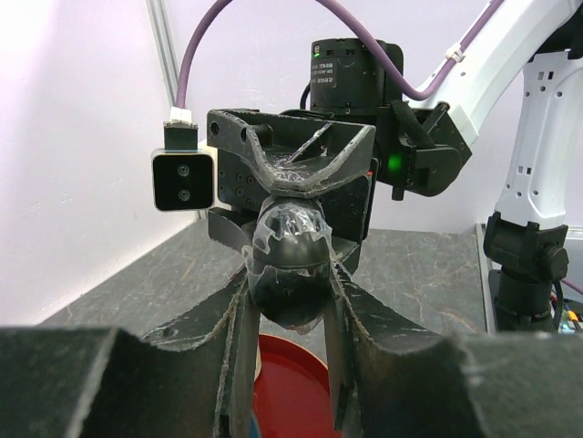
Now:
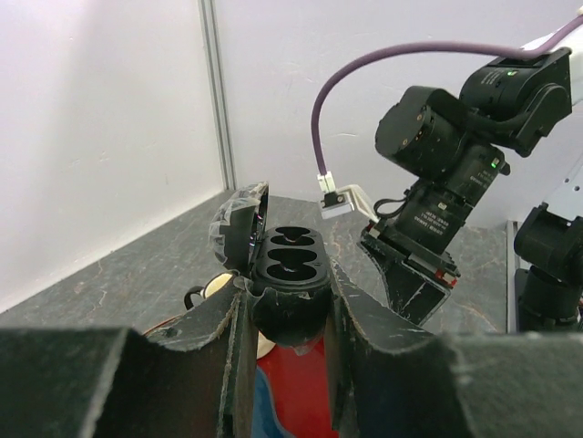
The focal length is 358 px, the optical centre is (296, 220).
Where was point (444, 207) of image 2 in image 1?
moved
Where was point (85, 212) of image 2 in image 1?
[50, 256]
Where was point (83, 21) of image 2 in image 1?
[35, 63]
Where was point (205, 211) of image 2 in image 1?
[178, 243]
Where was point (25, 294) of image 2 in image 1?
out of view
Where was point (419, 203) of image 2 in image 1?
moved
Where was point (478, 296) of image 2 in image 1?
[456, 301]
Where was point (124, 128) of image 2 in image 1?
[86, 166]
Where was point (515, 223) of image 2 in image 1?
[483, 225]
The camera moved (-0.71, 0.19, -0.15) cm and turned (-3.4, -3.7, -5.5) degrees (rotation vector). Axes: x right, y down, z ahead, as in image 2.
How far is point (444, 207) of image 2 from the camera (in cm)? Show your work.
In image 1: it moved, so can't triangulate
Depth by eye ~ 32.3 cm
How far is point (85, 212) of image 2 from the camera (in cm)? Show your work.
In image 1: (50, 256)
Lens distortion: small
Corrected for the turn = (50, 256) rotated by (3.4, 3.7, 5.5) degrees = (82, 212)
Parallax in x = 82 - 85 = -3 px, too small to triangulate
Depth by eye ~ 69.2 cm
